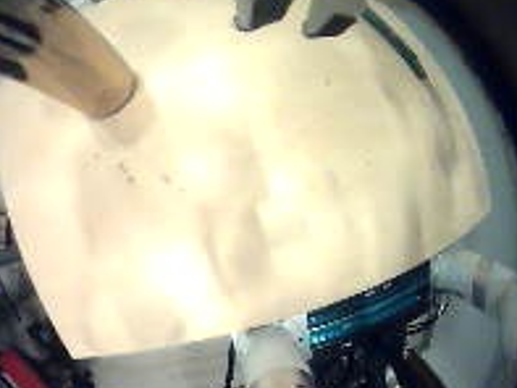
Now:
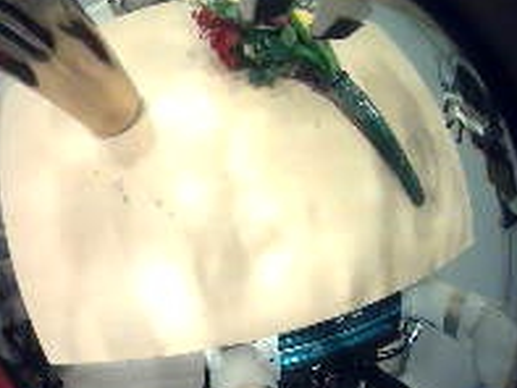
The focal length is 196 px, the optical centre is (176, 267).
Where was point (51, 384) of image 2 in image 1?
[79, 376]
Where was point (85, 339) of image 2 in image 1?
[105, 328]
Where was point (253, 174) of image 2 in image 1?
[266, 138]
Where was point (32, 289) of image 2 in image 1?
[46, 284]
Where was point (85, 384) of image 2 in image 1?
[113, 372]
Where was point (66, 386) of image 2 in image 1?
[95, 376]
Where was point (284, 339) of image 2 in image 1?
[313, 317]
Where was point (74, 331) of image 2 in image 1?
[93, 323]
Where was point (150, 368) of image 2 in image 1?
[177, 352]
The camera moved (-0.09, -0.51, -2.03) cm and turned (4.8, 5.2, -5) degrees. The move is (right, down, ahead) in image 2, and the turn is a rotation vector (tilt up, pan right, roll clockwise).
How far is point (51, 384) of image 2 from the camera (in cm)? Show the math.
In image 1: (79, 376)
Lens distortion: too large to triangulate
Estimated depth ~ 133.1 cm
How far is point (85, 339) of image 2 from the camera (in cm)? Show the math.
In image 1: (105, 328)
Lens distortion: too large to triangulate
Estimated depth ~ 35.4 cm
